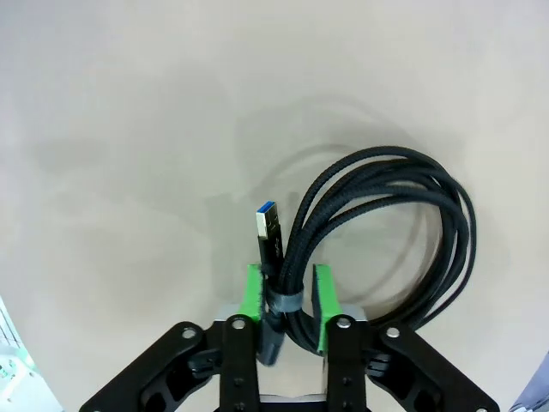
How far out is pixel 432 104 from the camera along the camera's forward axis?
15.3 centimetres

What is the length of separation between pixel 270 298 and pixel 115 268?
0.351ft

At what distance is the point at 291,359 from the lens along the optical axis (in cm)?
20.7

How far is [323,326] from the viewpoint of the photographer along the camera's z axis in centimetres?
10.6

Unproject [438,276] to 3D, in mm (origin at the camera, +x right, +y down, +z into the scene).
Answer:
(105, 42, 177)

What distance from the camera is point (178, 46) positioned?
13.7 cm

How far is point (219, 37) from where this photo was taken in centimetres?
13.7

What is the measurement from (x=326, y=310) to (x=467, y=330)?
189 millimetres

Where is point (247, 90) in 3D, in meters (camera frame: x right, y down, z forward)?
(-0.014, -0.061, 0.147)

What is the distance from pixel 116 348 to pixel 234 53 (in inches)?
8.63

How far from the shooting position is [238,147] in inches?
6.17

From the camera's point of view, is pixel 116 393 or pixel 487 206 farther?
pixel 487 206

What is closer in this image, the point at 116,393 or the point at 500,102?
the point at 116,393

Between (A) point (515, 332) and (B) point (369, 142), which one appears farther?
(A) point (515, 332)

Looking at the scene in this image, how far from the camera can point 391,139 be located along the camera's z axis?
159 mm

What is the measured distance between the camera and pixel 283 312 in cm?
14.3

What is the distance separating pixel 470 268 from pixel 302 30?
186mm

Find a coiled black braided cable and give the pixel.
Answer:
(385,233)
